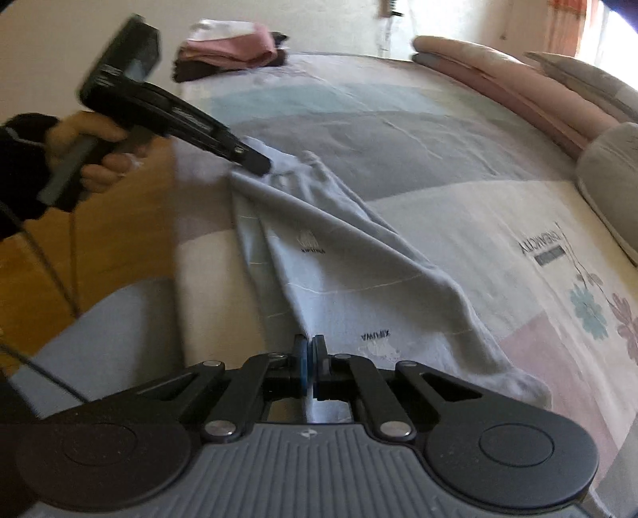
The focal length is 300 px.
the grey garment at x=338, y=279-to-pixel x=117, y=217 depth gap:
0.815 metres.
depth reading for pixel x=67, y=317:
0.746 metres.
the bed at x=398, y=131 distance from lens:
0.396 metres.
